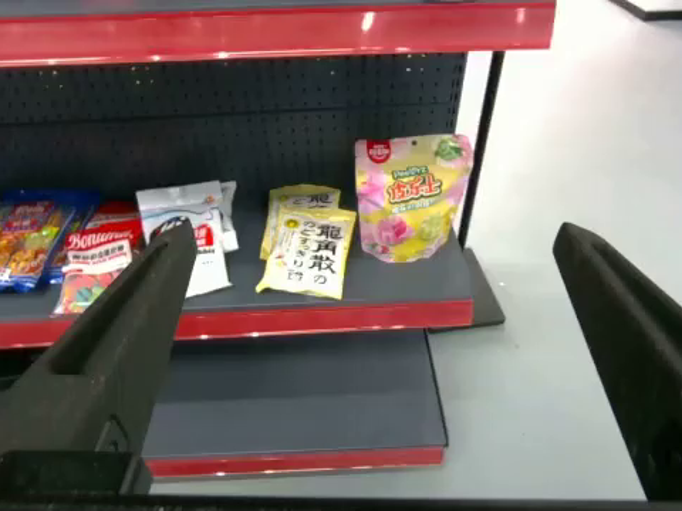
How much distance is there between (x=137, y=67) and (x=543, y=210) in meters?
1.448

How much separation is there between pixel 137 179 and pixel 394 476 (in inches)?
32.61

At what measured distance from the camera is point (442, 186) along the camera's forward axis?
704 mm

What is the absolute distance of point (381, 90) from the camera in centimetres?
78.8

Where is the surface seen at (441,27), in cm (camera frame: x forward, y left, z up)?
(42.4, -9.1, 20.7)

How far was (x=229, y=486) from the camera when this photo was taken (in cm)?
100.0

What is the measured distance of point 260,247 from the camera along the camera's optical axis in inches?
31.38

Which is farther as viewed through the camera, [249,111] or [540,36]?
[249,111]

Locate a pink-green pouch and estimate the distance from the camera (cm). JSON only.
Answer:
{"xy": [412, 196], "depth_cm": 70.7}

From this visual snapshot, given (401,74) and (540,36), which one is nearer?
(540,36)

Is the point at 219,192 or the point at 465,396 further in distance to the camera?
the point at 465,396

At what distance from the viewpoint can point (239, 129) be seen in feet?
2.699

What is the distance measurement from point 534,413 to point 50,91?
4.001ft

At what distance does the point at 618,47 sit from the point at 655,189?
118.3 centimetres

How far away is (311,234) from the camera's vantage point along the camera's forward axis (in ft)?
2.593

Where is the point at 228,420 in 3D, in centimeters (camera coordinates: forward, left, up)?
(100.4, 24.1, -35.6)

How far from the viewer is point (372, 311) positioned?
72.1 centimetres

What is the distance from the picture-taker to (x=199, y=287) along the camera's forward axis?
71.4cm
